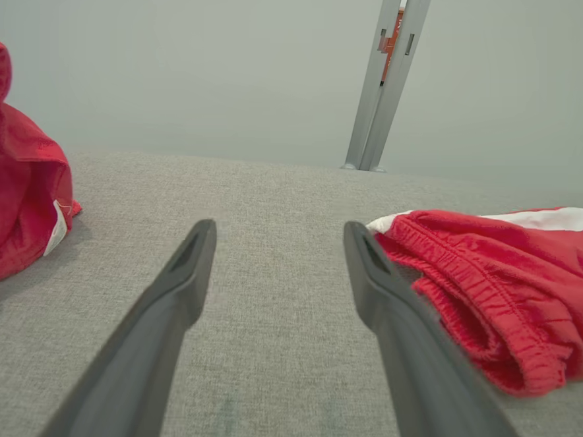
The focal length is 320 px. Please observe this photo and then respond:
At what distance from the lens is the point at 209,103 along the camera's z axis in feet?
2.04

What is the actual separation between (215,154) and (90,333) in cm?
55.2

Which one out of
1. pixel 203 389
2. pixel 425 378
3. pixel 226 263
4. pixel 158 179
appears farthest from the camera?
pixel 158 179

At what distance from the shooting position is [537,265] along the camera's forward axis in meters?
0.19

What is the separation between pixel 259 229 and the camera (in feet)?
0.85

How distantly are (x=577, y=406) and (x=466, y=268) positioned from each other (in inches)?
3.63

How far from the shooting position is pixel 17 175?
19.8 cm

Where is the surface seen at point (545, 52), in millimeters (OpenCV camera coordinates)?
(461, -303, 593)

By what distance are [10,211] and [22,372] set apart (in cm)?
10.9

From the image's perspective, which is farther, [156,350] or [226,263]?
[226,263]

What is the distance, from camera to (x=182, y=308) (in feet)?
0.25

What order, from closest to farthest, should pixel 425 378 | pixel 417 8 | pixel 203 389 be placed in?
pixel 425 378
pixel 203 389
pixel 417 8

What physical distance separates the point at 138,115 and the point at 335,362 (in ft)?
2.07

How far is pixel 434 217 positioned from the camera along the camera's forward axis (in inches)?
8.59

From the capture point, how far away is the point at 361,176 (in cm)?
38.0

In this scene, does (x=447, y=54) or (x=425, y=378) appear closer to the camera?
(x=425, y=378)

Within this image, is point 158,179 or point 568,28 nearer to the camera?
point 158,179

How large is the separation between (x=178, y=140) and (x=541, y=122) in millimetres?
745

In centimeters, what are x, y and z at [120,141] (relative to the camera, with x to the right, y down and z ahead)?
(-36.3, -16.5, 65.8)

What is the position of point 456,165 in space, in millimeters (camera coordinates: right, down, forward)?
(359, -115, 720)

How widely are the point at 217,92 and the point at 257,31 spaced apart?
130 millimetres

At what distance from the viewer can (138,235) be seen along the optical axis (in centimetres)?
23.9

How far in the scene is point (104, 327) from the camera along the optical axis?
176mm
